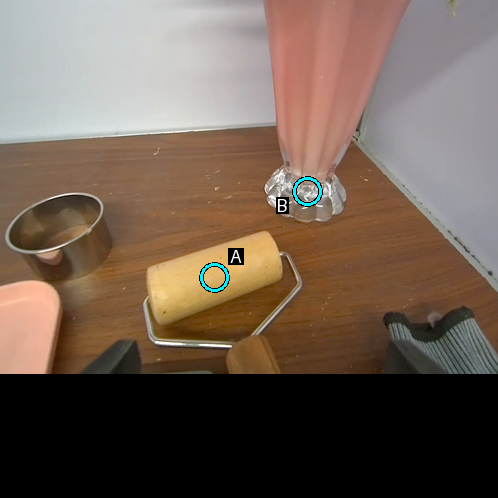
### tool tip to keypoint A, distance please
I estimate 9.7 cm.

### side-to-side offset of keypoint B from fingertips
For keypoint B: 6.1 cm right.

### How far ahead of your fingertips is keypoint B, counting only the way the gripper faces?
20.5 cm from the fingertips.

